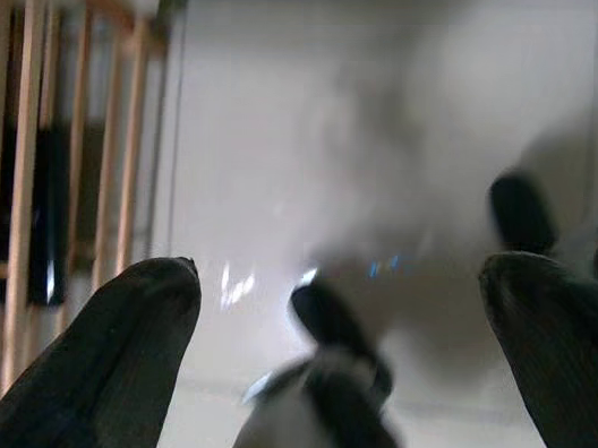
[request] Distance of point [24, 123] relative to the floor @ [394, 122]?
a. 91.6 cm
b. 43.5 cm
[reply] b. 43.5 cm
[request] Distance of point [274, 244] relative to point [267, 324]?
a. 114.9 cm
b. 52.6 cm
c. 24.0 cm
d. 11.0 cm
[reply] d. 11.0 cm
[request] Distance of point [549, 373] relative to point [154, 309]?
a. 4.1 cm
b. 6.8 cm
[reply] b. 6.8 cm
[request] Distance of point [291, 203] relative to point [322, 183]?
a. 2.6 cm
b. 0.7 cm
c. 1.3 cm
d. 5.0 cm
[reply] d. 5.0 cm
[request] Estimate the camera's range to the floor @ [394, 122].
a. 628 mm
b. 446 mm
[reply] a. 628 mm
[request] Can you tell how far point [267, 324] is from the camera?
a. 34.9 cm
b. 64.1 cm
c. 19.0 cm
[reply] b. 64.1 cm
